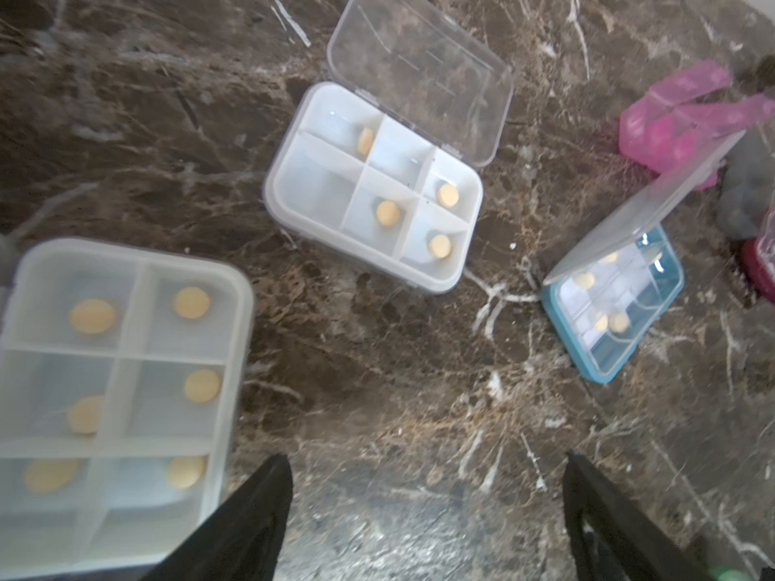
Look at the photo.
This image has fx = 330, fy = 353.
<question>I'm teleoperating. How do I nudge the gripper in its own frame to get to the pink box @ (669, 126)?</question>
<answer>The fingertips will meet the pink box @ (669, 126) after a gripper-frame move of 18.3 cm to the right, 8.1 cm up and 20.7 cm forward.</answer>
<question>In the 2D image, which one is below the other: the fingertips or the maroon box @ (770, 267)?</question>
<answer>In the 2D image, the fingertips are below the maroon box @ (770, 267).</answer>
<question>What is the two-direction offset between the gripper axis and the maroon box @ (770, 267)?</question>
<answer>Move 30.0 cm to the right and 2.2 cm down.</answer>
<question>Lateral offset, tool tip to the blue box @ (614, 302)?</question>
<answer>Roughly 12.5 cm to the right.</answer>
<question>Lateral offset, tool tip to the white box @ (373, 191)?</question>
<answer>Roughly 2.5 cm to the left.</answer>
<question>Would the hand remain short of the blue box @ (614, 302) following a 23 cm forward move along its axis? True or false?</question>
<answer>false</answer>
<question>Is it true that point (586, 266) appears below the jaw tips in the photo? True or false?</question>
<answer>False.</answer>
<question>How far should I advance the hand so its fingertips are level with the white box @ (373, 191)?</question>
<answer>Roughly 9.5 cm ahead of the tips.</answer>
